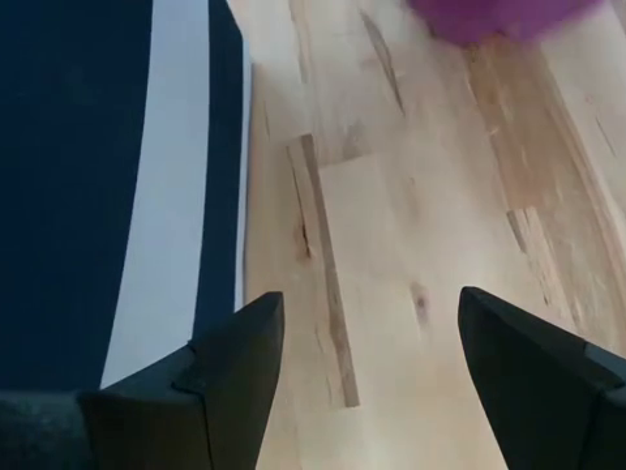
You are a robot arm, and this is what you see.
What's the camera depth reading for point (595,334), in millimeters? Number only.
226
point (620,371) or point (364,432) nearer to camera
point (620,371)
How much distance separates the camera from point (214,394), in millimeters? Number only.
61
